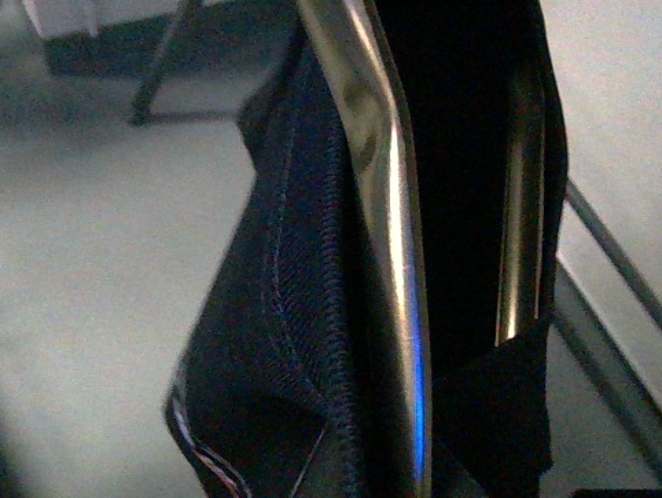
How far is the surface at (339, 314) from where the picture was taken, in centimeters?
8.2 centimeters

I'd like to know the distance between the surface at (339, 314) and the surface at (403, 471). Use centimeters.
2.4 centimeters

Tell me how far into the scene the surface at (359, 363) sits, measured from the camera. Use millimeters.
81 millimeters

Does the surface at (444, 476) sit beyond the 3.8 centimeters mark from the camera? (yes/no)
Yes

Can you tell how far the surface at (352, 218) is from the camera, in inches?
3.5 inches

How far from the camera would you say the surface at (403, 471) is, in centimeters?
7.5 centimeters

